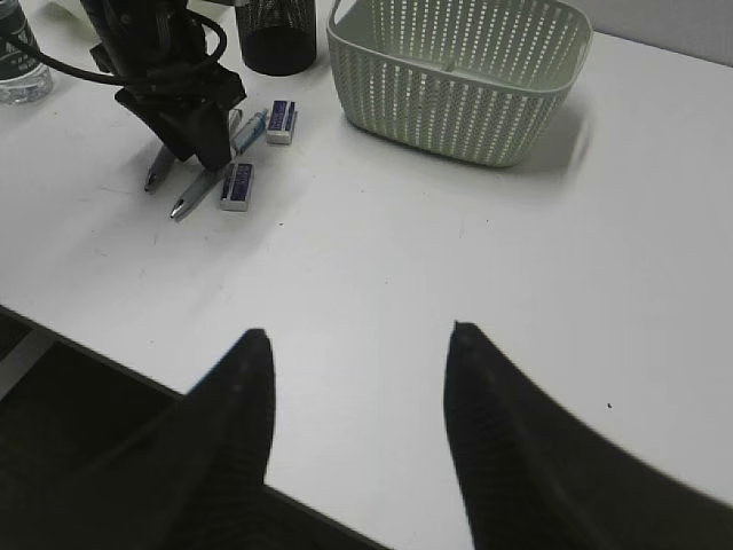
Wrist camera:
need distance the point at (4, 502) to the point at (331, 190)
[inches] 38.1 in.
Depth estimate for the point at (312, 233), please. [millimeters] 438 mm.
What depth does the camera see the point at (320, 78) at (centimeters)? 55.9 cm.
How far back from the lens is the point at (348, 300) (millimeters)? 401 mm.
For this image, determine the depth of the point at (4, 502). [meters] 1.014 m.
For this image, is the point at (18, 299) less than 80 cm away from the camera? Yep.
